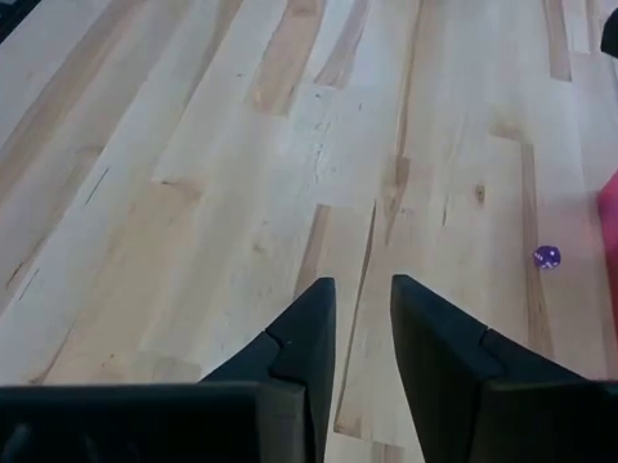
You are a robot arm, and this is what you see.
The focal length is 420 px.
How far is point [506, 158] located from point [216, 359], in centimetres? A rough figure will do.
Best guess: 28 cm.
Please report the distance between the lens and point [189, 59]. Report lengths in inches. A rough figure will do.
Roughly 16 in from the viewpoint.
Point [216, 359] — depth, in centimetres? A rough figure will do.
27 cm or so.
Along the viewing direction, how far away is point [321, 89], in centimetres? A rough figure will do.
Point [321, 89] sits about 39 cm away.
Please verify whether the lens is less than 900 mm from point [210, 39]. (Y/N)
Y
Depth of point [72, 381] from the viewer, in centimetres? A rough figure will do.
Roughly 26 cm from the viewpoint.
